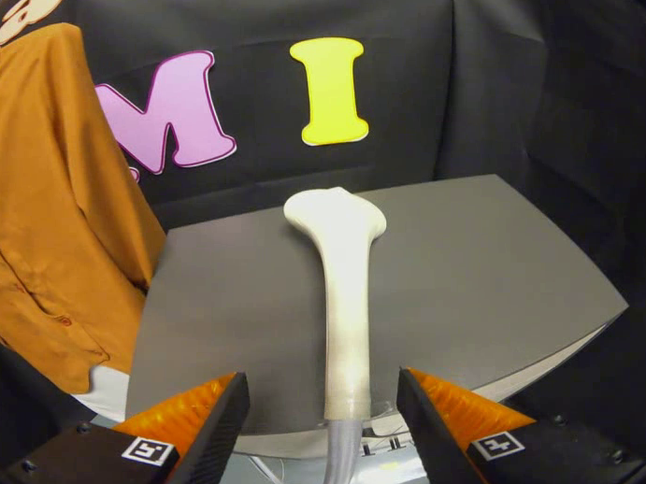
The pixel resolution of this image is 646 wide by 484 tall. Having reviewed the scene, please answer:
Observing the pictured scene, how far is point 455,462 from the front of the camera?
6.3 centimetres

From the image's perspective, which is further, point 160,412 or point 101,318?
point 101,318

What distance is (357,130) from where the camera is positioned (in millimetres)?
711

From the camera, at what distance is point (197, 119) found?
0.596m

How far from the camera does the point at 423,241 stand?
1.089 feet

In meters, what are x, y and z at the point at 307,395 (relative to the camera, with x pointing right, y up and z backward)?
(-0.012, -0.133, -0.204)

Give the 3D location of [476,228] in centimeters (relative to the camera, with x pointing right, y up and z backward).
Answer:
(18.5, 2.0, -33.8)

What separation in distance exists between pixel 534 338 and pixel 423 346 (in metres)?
0.105

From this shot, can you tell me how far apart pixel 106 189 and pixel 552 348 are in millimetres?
452

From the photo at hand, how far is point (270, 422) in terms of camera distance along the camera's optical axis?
0.187 meters

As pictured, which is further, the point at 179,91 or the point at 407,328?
the point at 179,91

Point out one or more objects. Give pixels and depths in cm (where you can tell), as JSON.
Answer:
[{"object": "orange-brown shirt", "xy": [27, 203]}, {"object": "white garment steamer", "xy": [345, 306], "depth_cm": 23.3}, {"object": "grey table", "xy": [493, 277], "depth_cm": 27.4}, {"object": "pale hose", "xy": [340, 463]}]

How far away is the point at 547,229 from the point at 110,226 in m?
0.511

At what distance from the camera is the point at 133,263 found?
31.1cm

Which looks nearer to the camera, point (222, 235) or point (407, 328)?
point (407, 328)

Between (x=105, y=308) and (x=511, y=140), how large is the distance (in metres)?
0.897

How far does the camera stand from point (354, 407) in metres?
0.168

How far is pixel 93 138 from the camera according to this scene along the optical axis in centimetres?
21.5
